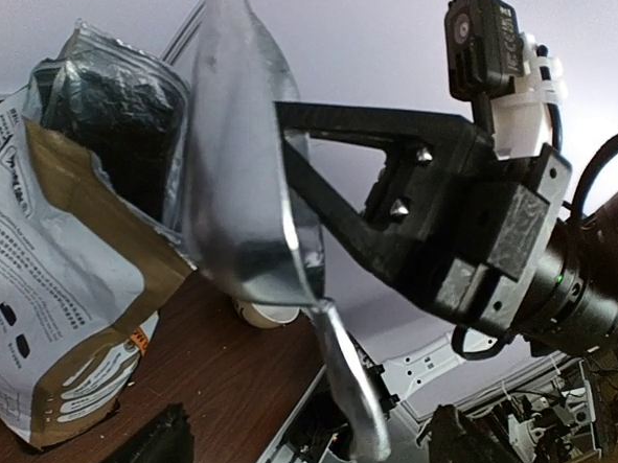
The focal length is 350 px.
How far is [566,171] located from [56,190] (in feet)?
0.650

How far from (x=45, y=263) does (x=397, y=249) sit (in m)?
0.187

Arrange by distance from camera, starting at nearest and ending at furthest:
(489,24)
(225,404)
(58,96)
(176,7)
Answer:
(489,24)
(58,96)
(225,404)
(176,7)

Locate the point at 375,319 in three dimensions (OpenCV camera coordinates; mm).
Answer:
(137, 178, 692)

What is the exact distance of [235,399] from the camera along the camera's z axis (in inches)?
17.40

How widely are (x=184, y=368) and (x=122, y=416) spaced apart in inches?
4.44

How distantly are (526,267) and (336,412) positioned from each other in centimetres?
47.9

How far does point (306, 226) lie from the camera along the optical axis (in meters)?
0.126

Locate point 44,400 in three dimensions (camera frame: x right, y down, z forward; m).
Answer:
(-0.167, 0.105, 0.160)

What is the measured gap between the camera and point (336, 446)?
0.492 meters

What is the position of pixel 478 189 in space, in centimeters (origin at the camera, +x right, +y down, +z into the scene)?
(5.7, -1.4, 10.8)

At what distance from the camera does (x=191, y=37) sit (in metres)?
0.682

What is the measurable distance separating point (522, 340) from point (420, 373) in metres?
0.301

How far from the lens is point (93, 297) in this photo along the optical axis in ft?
0.554

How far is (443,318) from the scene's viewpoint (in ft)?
0.324

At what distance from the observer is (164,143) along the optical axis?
24.8 cm

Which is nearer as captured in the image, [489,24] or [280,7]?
[489,24]

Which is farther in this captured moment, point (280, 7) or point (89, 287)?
point (280, 7)

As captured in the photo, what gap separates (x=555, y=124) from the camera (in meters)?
0.113

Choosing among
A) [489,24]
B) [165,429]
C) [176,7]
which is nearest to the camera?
[165,429]

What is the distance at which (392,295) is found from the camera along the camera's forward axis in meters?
0.663

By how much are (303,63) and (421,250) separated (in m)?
0.604

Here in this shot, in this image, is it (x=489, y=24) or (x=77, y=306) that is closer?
(x=489, y=24)
